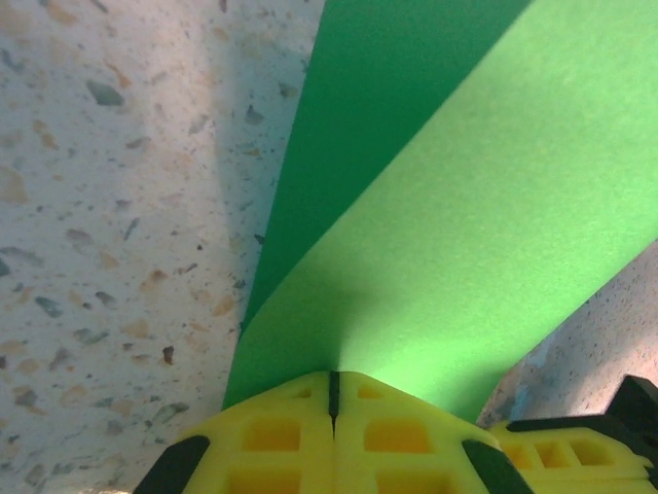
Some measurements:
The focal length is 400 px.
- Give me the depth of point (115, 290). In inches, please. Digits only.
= 2.4
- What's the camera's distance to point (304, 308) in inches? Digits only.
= 3.1
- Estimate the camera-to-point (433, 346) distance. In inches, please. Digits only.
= 4.0
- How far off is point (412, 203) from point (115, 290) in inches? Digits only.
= 2.1
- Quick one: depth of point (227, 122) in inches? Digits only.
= 2.5
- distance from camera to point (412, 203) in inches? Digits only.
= 2.9
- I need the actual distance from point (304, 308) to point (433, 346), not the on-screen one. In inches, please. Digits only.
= 1.6
